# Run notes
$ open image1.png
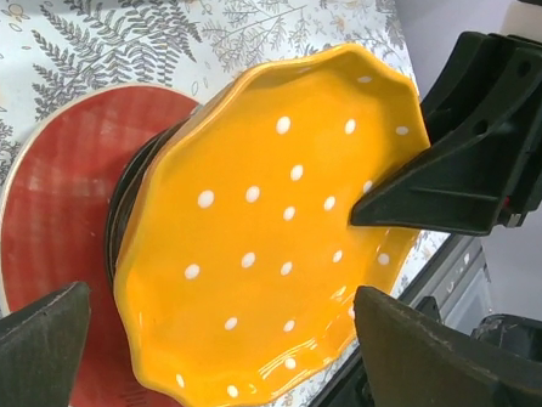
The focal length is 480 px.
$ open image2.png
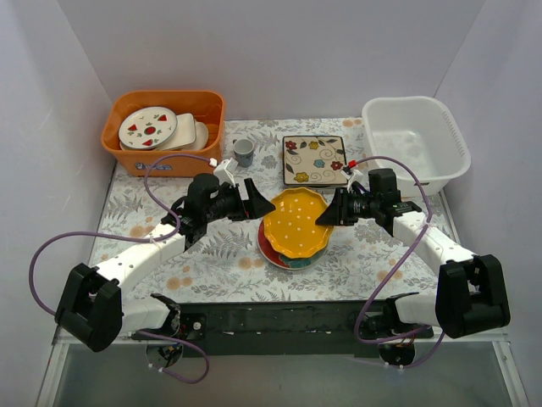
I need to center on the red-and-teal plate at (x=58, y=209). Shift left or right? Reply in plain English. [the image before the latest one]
Left, as far as I can tell.

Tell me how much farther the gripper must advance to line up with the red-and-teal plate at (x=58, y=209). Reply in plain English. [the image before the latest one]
3.9 in from the fingertips.

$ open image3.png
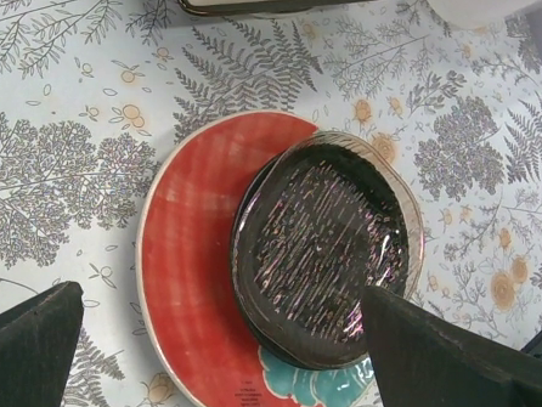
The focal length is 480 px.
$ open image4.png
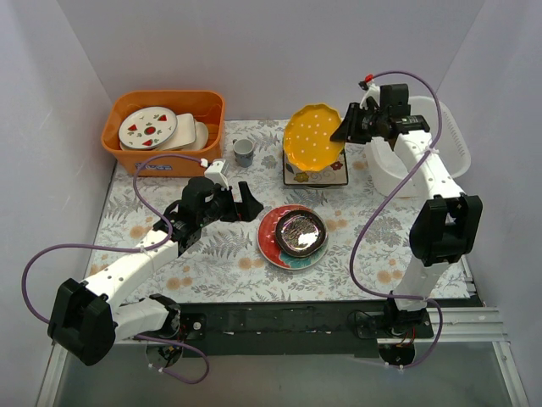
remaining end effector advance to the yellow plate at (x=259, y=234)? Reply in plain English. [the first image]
Roughly 2.7 in ahead of the tips.

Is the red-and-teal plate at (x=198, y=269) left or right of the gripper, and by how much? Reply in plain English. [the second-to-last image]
My estimate is 0.6 in left.

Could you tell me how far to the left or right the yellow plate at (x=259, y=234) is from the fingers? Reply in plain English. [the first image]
I'd say 0.7 in right.

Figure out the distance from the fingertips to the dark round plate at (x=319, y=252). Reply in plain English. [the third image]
Looks like 7.2 in.

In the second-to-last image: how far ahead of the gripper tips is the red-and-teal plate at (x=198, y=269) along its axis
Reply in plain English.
The red-and-teal plate at (x=198, y=269) is 3.8 in ahead.

